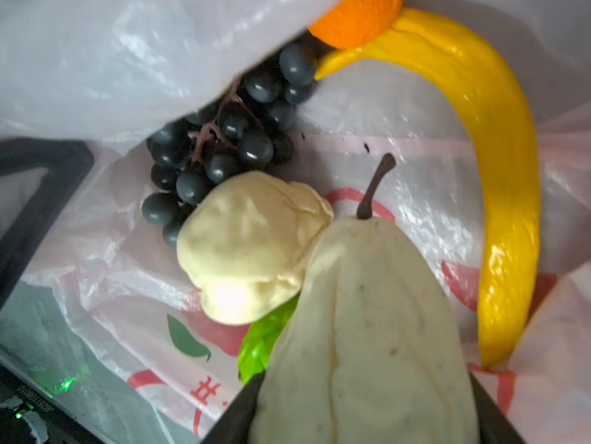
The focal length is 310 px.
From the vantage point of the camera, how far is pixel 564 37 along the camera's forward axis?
123 mm

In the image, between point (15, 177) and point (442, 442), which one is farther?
point (15, 177)

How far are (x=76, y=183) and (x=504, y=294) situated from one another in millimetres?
208

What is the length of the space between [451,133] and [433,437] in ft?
0.46

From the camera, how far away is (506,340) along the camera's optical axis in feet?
0.48

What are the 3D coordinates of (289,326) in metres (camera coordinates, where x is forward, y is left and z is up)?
(0.085, 0.000, -0.026)

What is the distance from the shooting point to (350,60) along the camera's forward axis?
0.525 ft

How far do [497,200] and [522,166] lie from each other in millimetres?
18

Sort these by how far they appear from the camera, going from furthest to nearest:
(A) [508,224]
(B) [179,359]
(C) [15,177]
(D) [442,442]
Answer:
(B) [179,359], (C) [15,177], (A) [508,224], (D) [442,442]

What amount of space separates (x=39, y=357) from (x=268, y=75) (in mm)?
377

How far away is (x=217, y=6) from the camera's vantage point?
0.07 metres

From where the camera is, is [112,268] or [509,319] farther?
[112,268]

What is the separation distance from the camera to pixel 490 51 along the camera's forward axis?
118 millimetres

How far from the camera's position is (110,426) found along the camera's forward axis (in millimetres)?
357

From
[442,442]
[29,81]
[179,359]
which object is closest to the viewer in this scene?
[442,442]

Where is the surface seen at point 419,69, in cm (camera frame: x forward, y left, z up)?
(13.7, -5.9, 6.8)

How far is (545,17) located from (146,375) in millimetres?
283

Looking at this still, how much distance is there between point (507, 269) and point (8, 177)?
21.7 centimetres

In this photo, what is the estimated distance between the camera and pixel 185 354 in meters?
0.21

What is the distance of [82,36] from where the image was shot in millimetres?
91

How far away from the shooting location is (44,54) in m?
0.10

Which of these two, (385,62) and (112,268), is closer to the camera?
(385,62)

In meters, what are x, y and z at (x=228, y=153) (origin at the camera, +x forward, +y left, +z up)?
(0.177, 0.034, 0.035)
